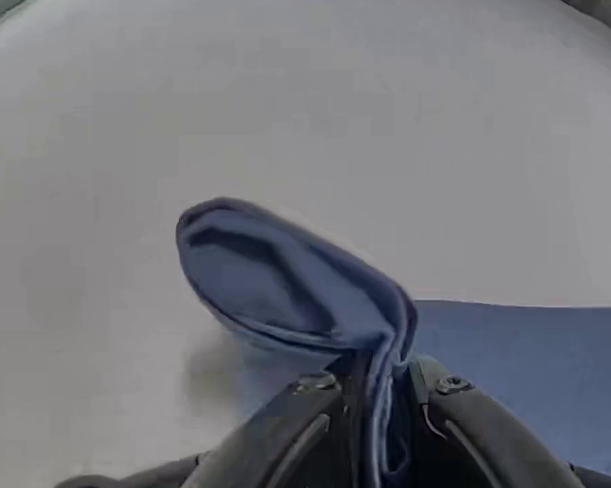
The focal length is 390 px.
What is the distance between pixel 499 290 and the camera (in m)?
0.264

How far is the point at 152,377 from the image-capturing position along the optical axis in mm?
202

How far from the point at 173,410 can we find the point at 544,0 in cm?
131.5

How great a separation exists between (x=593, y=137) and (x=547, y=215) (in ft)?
0.804

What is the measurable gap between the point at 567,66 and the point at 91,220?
0.785m

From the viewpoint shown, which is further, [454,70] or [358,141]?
[454,70]

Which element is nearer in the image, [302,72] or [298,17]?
[302,72]

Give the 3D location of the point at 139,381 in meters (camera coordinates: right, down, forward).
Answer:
(-0.095, 0.076, 0.199)

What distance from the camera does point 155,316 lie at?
0.720 feet

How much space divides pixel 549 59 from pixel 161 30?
25.43 inches

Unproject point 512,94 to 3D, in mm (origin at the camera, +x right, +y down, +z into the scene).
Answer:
(271, -200, 435)

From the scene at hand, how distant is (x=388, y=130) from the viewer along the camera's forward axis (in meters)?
0.340

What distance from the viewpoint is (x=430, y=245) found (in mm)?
277

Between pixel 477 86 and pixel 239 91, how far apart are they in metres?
0.296

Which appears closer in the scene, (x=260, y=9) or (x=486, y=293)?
(x=486, y=293)

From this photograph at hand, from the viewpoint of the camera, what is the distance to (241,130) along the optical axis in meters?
0.308

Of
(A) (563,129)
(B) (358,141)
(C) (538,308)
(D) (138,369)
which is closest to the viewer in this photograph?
(D) (138,369)

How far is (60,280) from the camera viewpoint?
219 mm

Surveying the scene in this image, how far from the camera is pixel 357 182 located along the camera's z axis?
29.9 cm

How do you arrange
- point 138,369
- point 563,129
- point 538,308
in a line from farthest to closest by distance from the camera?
point 563,129
point 538,308
point 138,369

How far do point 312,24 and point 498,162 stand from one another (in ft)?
0.919

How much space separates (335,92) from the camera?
35.7 cm

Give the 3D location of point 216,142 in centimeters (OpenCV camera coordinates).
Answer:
(-7.2, -7.8, 29.7)
